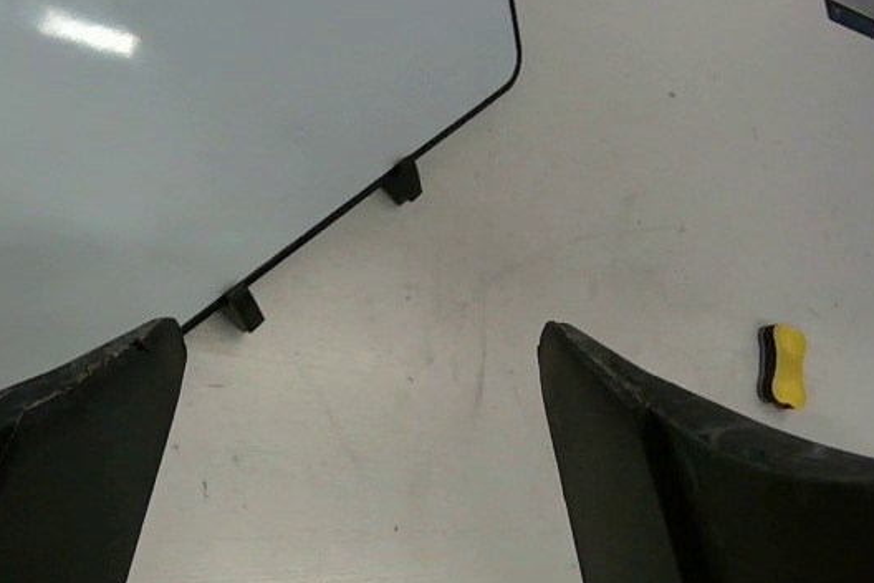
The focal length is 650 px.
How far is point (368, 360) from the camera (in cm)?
42.8
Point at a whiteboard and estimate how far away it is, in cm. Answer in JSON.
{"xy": [141, 67], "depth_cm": 31.6}
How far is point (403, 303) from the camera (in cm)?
44.9
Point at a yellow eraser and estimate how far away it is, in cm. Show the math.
Pixel: (782, 385)
Opposite edges: (782, 325), (782, 406)
Size in pixels = 406 - 325 = 81 px
True size ≈ 7.2 cm
Distance = focal length · true size / size in pixels = 650 · 7.2 / 81 = 57.8 cm
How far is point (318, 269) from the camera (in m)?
0.430
